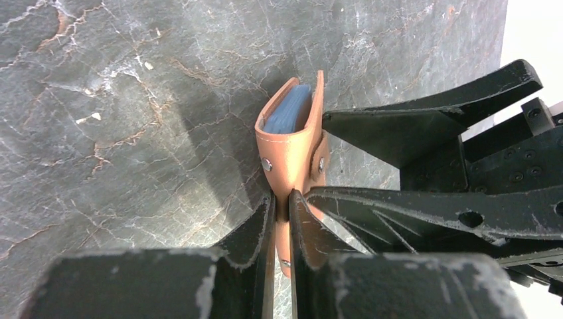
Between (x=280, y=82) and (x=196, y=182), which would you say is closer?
(x=196, y=182)

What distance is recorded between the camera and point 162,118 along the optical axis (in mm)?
139

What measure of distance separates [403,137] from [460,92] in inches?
1.65

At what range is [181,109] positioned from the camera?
0.144 m

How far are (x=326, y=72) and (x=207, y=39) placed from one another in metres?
0.096

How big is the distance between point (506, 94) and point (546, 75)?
52.8 cm

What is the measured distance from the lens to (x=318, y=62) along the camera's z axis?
0.203 metres

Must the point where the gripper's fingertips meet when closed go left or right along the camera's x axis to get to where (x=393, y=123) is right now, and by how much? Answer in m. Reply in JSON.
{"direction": "right", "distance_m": 0.071}

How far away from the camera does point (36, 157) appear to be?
0.360 feet

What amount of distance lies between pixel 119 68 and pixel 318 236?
0.355 feet

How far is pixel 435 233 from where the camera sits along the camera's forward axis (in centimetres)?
15.1

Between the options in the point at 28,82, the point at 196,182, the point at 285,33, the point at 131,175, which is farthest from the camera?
the point at 285,33

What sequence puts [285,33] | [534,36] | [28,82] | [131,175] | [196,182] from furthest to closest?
[534,36], [285,33], [196,182], [131,175], [28,82]

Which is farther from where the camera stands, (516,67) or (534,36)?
(534,36)

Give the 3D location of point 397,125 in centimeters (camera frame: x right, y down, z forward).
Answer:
(7.1, -2.2, 18.4)

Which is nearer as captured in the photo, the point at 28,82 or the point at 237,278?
the point at 237,278

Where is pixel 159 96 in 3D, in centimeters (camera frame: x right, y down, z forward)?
(-6.0, -3.0, 13.6)

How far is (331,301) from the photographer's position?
0.109 feet

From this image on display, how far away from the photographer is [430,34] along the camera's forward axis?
313mm

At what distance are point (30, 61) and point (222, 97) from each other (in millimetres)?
79

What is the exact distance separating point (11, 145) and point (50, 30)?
0.044m

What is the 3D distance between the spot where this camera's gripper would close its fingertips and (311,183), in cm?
2.1

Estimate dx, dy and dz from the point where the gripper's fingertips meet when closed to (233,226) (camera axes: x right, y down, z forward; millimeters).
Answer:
(-31, 24, 32)

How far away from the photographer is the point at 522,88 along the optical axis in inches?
5.98

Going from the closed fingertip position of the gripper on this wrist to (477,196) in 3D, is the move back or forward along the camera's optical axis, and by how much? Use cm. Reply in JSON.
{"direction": "back", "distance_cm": 2.0}

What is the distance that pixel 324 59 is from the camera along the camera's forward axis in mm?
207

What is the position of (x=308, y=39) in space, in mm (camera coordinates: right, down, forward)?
(15, -81, 192)
